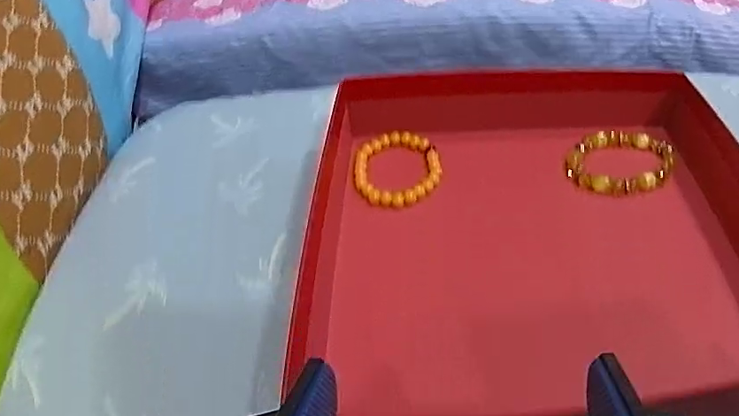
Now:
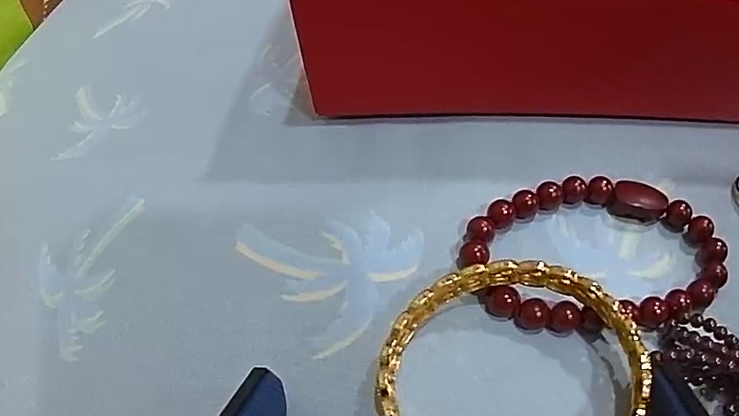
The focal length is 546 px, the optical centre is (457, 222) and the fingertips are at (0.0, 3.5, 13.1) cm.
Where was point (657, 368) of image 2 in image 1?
out of view
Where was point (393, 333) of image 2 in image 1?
out of view
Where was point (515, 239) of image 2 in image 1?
out of view
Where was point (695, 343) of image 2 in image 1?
out of view
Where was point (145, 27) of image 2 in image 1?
[148, 320]
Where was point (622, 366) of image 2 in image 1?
out of view
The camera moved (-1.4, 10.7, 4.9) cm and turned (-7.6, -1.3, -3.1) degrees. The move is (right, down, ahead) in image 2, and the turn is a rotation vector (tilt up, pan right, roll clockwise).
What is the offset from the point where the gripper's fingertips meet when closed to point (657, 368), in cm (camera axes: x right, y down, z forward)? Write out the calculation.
Match in image 1: out of view, so can't triangulate
Depth by eye ~ 11.2 cm
Right of the camera ~ 4.4 cm
Down from the camera ~ 3.2 cm
Offset = (right, down, depth) - fingertips = (4.4, 3.2, 11.2) - (0.0, 3.5, 13.1) = (4.4, -0.3, -1.9) cm
If I closed now, would that point be between the fingertips? maybe
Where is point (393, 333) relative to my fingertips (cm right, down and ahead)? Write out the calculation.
Match in image 1: out of view, so can't triangulate
Depth by eye ~ 12.0 cm
Right of the camera = (x - centre x) * depth / focal length = (393 - 457) * 12.0 / 546 = -1.4 cm
Down from the camera = (y - centre y) * depth / focal length = (333 - 222) * 12.0 / 546 = 2.4 cm
Offset = (right, down, depth) - fingertips = (-1.4, 2.4, 12.0) - (0.0, 3.5, 13.1) = (-1.4, -1.1, -1.1) cm
If I closed now, would that point be between the fingertips? maybe
